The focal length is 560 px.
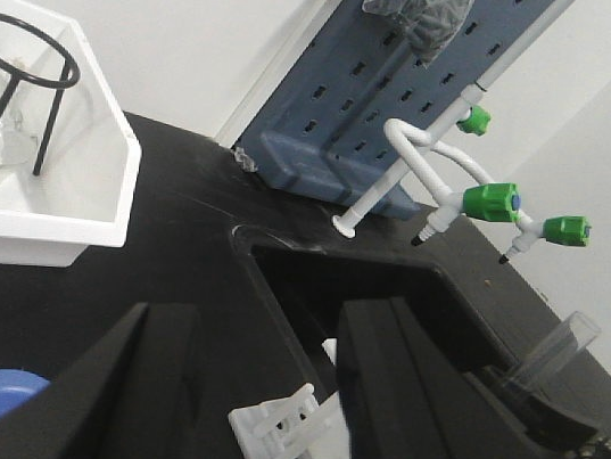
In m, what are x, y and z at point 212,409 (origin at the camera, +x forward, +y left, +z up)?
(0.449, 0.073, -0.141)

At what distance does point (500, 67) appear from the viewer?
2.426 feet

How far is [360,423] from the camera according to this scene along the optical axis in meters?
0.09

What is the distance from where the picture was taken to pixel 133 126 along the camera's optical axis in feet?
2.23

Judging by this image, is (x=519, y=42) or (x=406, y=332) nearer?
(x=406, y=332)

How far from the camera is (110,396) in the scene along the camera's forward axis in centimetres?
8.3

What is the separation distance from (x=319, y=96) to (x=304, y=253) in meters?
0.23

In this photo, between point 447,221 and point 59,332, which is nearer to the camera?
point 59,332

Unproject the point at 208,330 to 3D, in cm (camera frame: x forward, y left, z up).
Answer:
(51.0, 8.7, -9.1)

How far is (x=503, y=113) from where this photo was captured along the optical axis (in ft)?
3.84

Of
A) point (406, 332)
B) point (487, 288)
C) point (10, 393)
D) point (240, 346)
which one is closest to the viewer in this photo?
point (406, 332)

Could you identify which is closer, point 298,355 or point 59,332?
point 59,332

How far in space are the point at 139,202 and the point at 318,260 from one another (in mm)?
267

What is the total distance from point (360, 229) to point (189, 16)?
43.6 centimetres

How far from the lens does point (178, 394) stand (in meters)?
0.09

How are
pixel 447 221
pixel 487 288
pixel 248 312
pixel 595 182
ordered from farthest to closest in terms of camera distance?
pixel 595 182 → pixel 487 288 → pixel 447 221 → pixel 248 312

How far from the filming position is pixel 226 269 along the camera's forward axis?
596 mm

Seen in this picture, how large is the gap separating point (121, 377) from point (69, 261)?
387mm

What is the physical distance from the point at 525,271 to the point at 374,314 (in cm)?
137.0

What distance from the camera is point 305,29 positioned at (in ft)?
2.37

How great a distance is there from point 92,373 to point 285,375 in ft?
1.53

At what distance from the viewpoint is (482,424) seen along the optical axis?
0.269ft

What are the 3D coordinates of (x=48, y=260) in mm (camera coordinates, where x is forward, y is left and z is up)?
(426, 198, -24)
